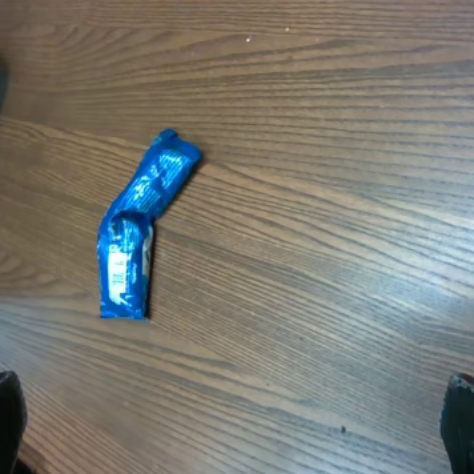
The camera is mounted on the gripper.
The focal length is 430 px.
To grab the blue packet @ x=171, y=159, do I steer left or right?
left

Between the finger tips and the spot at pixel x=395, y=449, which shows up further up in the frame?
the finger tips

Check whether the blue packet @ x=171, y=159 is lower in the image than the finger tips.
no

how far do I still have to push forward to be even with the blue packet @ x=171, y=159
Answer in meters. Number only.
0.311

